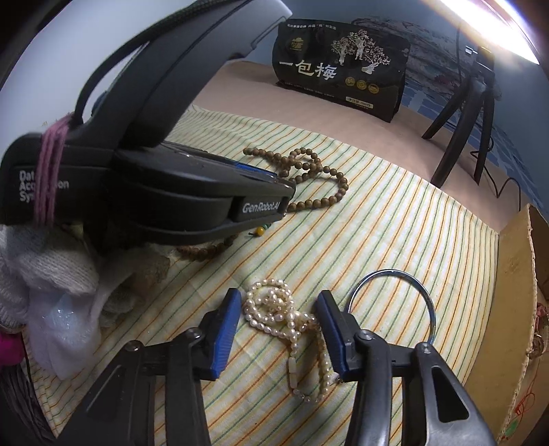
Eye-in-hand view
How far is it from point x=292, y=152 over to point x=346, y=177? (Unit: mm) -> 56mm
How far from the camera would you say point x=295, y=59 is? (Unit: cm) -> 27.1cm
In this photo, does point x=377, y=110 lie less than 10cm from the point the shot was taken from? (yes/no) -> no
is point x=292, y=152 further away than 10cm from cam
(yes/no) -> yes
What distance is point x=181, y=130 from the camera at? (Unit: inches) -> 9.4in
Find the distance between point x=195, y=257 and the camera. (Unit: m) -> 0.140m
